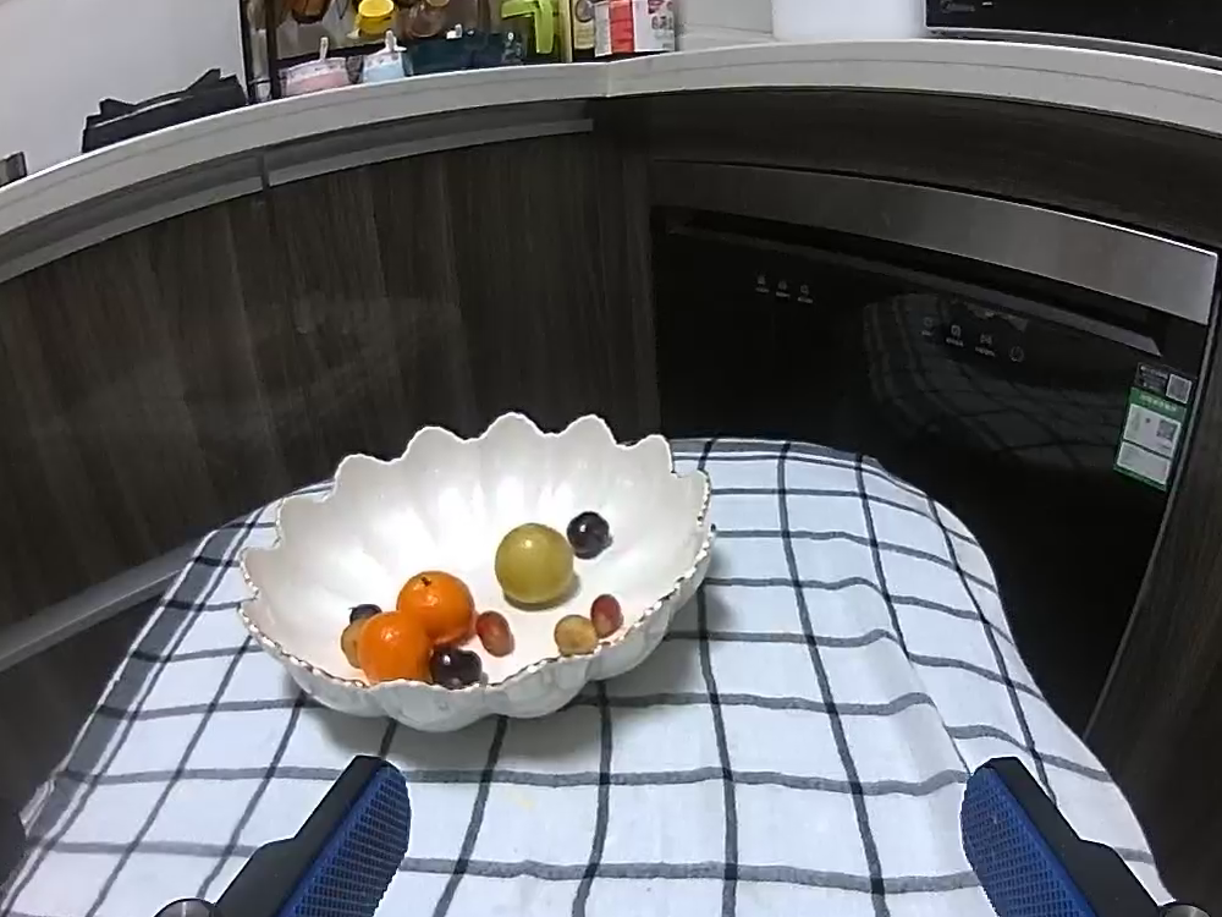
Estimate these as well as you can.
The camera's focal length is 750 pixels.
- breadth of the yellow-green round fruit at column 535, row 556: 4.7 centimeters
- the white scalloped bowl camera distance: 51.9 centimeters
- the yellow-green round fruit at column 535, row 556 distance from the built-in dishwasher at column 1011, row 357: 37.9 centimeters
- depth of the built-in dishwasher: 52.5 centimeters
